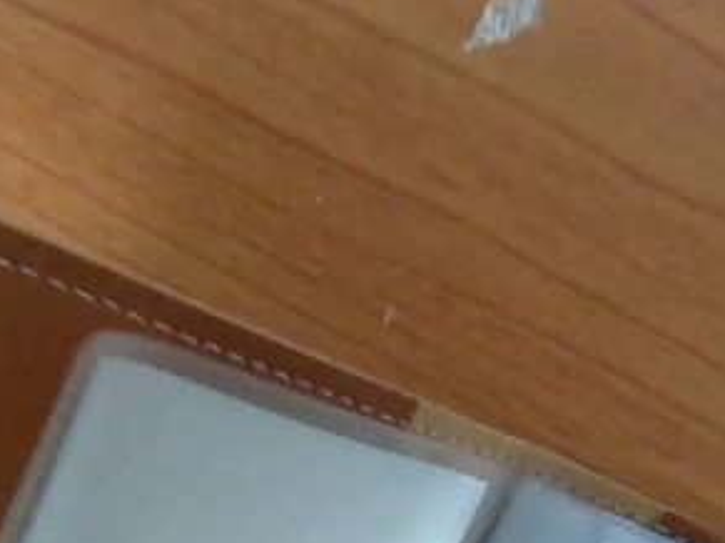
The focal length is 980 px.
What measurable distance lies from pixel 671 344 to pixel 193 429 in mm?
67

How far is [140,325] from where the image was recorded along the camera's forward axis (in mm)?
137

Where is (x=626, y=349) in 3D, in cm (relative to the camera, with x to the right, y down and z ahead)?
(3.7, 1.1, 13.7)

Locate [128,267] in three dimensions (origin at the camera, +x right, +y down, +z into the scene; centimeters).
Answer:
(-3.3, 0.0, 13.8)

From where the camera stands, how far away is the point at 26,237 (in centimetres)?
13.8

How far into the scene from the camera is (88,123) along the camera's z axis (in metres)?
0.139

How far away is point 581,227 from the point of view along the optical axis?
13.8 cm

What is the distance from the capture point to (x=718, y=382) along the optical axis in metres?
0.137

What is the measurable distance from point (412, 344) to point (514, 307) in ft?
0.050

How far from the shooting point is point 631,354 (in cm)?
13.7

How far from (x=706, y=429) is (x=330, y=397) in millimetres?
54

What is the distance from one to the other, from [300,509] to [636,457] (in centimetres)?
4.9

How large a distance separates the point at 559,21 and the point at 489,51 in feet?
0.034

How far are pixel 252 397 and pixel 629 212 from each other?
5.8cm

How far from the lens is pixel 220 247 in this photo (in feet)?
0.453

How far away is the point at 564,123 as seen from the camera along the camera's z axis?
0.454ft

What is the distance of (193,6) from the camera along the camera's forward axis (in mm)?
139

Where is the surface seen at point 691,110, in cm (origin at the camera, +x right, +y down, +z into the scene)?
(4.6, -2.2, 13.8)
